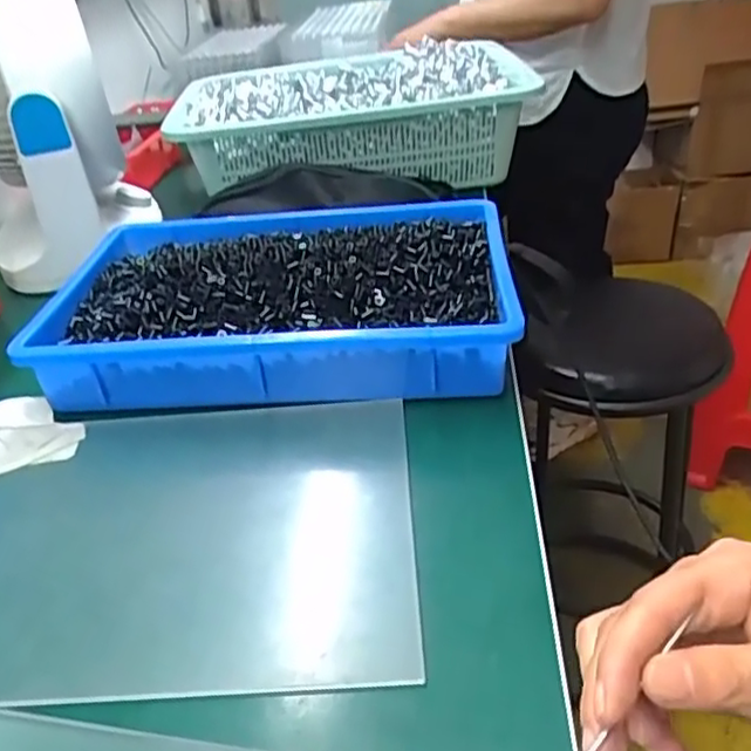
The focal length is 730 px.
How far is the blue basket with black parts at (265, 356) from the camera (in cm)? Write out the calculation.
Edge pixels: (8, 344), (521, 310)
Actual size ≈ 43.3 cm
Size in the image = √((521 − 8)² + (344 − 310)²) = 514 px
Depth = focal length × actual size ÷ size in the image = 730 × 43.3 ÷ 514 = 61.5 cm
